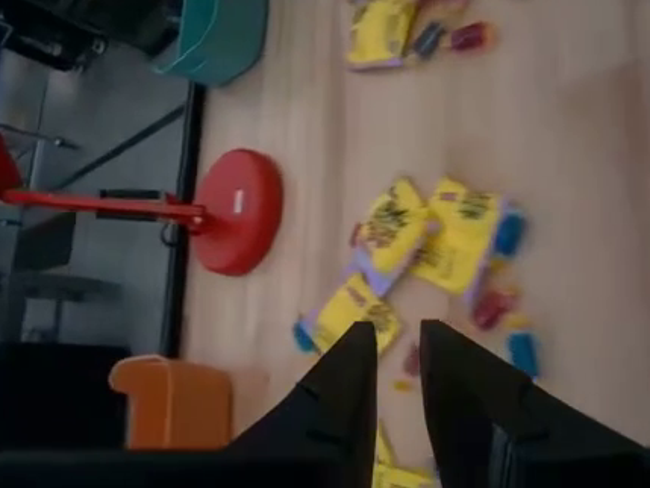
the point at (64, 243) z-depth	355.0 centimeters
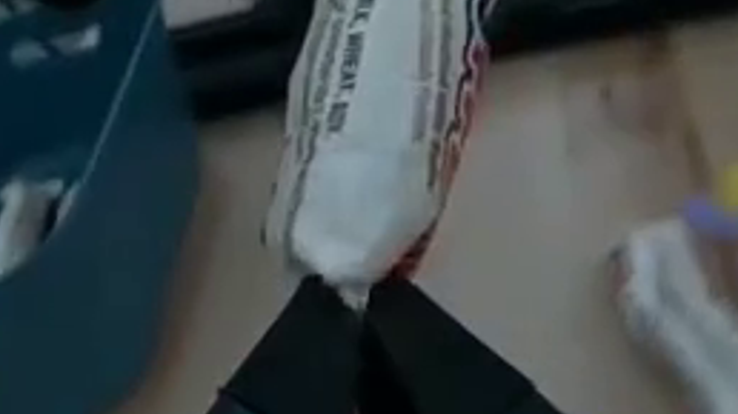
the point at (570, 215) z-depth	33.3 centimeters
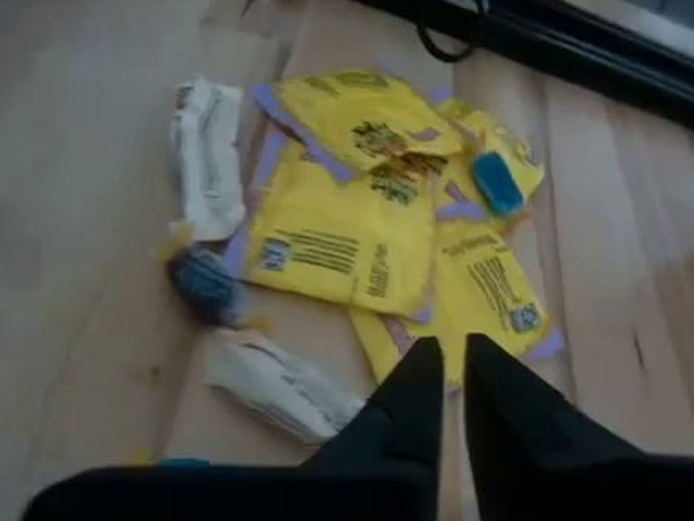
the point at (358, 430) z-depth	6.6 centimeters
